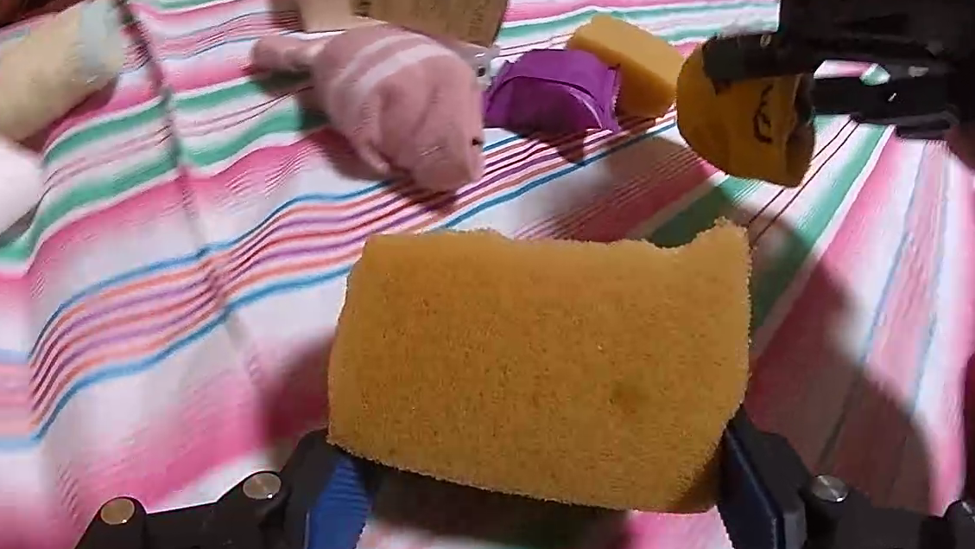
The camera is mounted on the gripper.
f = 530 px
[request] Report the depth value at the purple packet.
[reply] 23.1 centimeters
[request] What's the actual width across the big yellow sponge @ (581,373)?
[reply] 4.5 centimeters
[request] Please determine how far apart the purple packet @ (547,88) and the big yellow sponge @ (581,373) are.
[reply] 17.1 centimeters
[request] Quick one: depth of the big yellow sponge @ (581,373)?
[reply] 8.5 centimeters
